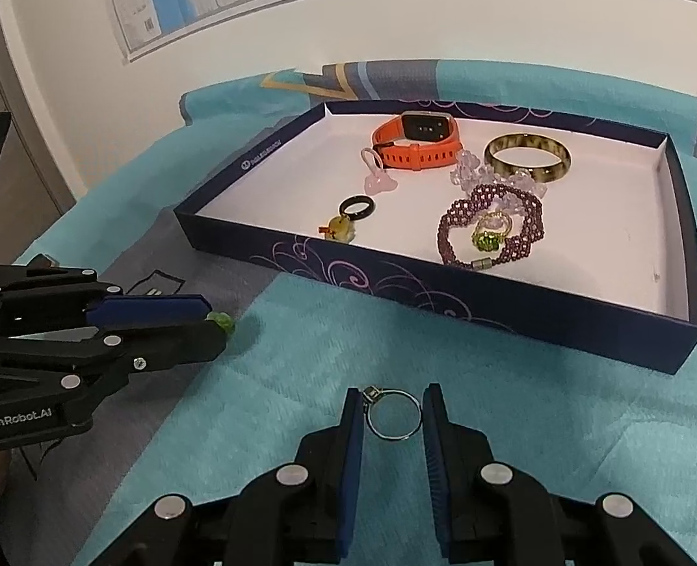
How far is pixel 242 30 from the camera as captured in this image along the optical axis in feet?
1.478

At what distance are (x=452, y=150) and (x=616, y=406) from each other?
196 mm

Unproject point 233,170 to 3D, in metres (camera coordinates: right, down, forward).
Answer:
(-0.088, -0.085, 0.286)

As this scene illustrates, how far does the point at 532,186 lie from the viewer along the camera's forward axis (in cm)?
21.9

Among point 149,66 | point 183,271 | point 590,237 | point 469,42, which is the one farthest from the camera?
point 149,66

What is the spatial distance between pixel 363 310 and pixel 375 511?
9.4cm

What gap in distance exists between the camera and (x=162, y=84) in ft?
2.008

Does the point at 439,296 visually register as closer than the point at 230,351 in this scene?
Yes

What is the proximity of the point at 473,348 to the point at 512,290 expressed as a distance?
3.2 cm

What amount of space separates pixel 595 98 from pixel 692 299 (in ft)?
0.795

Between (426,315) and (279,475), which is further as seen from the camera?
(426,315)

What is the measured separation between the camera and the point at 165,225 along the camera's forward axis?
0.308 meters

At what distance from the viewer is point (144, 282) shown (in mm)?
255

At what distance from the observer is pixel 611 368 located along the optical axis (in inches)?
5.17

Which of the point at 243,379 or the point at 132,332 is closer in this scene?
the point at 132,332

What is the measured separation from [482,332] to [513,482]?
3.84 inches

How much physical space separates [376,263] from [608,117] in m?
0.272

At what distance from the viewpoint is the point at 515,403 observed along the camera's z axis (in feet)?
0.442

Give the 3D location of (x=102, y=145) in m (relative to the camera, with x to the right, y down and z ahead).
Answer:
(-0.690, -0.384, 0.908)

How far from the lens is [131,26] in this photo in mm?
544

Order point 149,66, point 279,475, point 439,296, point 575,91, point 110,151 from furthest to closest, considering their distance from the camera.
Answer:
1. point 110,151
2. point 149,66
3. point 575,91
4. point 439,296
5. point 279,475

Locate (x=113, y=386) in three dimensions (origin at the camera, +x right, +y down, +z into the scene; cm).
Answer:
(-8.6, 3.6, 12.3)

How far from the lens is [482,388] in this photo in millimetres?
144
